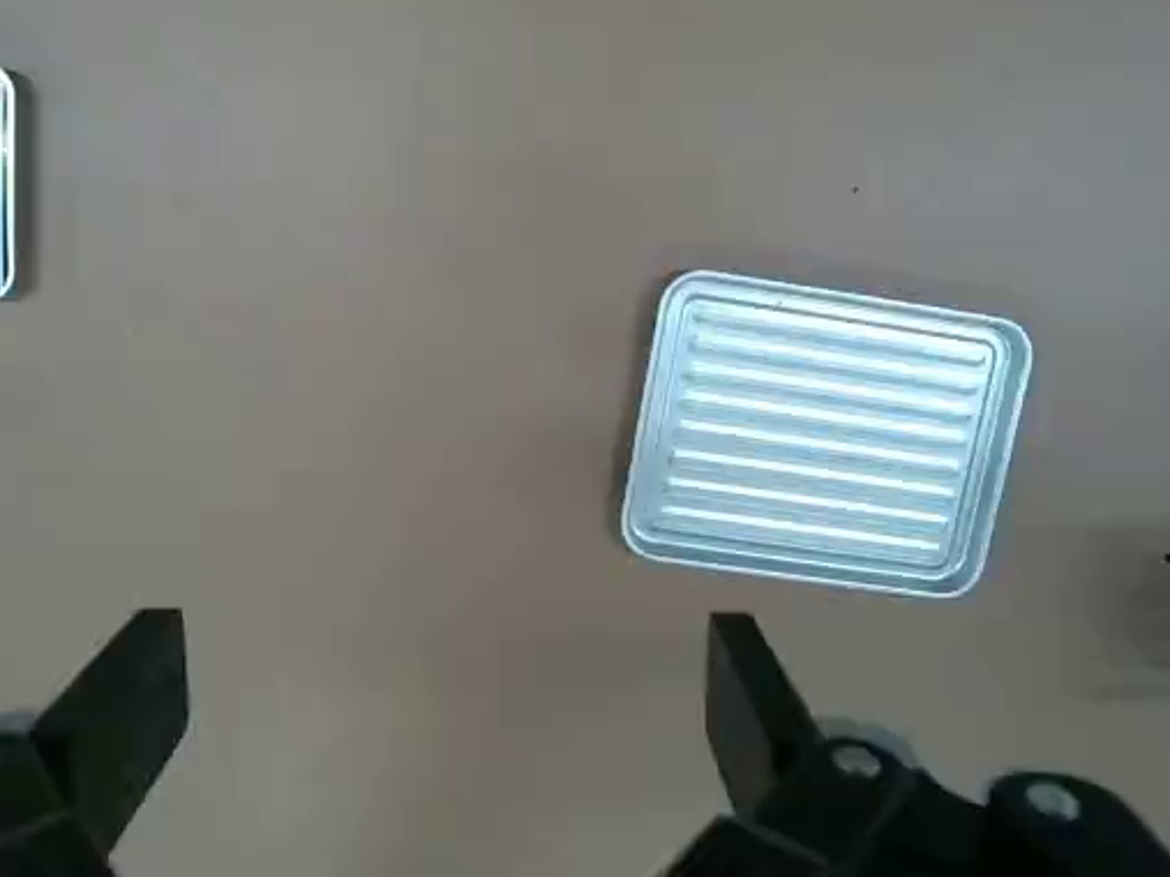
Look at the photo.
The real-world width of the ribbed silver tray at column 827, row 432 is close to 0.25 metres.
